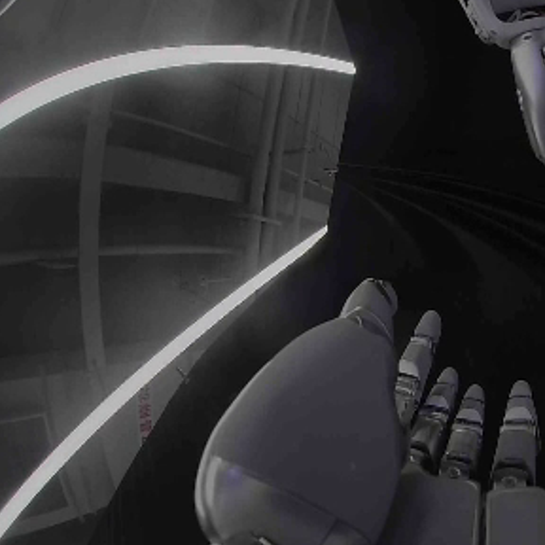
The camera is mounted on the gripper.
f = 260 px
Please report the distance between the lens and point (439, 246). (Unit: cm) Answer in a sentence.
From the lens, point (439, 246) is about 90.1 centimetres away.
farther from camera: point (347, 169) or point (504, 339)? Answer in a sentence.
Checking point (347, 169) against point (504, 339), the farther from the camera turns out to be point (347, 169).
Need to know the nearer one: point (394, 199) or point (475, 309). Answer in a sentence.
In this photo, of point (394, 199) and point (475, 309), the one closer to the camera is point (475, 309).
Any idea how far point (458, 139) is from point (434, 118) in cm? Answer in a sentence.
The Euclidean distance from point (458, 139) to point (434, 118) measures 16.3 centimetres.
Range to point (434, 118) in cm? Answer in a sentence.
The depth of point (434, 118) is 104.2 centimetres.
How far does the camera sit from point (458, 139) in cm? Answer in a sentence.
From the lens, point (458, 139) is about 94.9 centimetres away.
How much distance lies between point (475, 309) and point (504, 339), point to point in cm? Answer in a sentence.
Going straight from point (475, 309) to point (504, 339) covers 14.0 centimetres.
